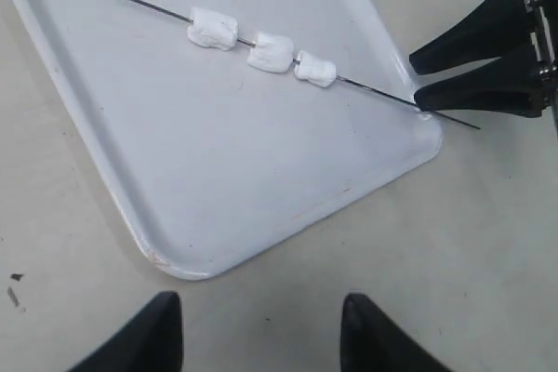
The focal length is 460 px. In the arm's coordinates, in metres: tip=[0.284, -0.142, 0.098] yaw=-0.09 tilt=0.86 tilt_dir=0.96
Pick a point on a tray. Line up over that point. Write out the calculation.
Tray: pixel (221, 155)
Spot straight below the gripper: (143, 345)
Offset right in the image: about 0.035 m
Offset up in the image: about 0.104 m
Image right, in the arm's axes = (cos(yaw), sin(yaw)) = (cos(-0.09), sin(-0.09)) = (0.996, -0.090)
Image up, in the arm's axes = (-sin(yaw), cos(yaw)) = (0.090, 0.996)
Move = offset right * image right + offset up * image up = 0.035 * (0.996, -0.090) + 0.104 * (0.090, 0.996) = (0.044, 0.100) m
Target = tip + move = (0.284, -0.142) + (0.044, 0.100) = (0.328, -0.042) m
Distance to move = sqrt(0.044^2 + 0.100^2) = 0.109 m
Lined up already (within 0.02 m)? 0.109 >= 0.02, so no
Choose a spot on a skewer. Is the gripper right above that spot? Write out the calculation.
Skewer: pixel (405, 101)
Spot straight below the gripper: (143, 345)
Offset right in the image: about 0.187 m
Offset up in the image: about 0.187 m
Image right, in the arm's axes = (cos(yaw), sin(yaw)) = (cos(-0.09), sin(-0.09)) = (0.996, -0.090)
Image up, in the arm's axes = (-sin(yaw), cos(yaw)) = (0.090, 0.996)
Move = offset right * image right + offset up * image up = 0.187 * (0.996, -0.090) + 0.187 * (0.090, 0.996) = (0.203, 0.169) m
Target = tip + move = (0.284, -0.142) + (0.203, 0.169) = (0.487, 0.027) m
Distance to move = sqrt(0.203^2 + 0.169^2) = 0.264 m
Lined up (within 0.02 m)? 0.264 >= 0.02, so no
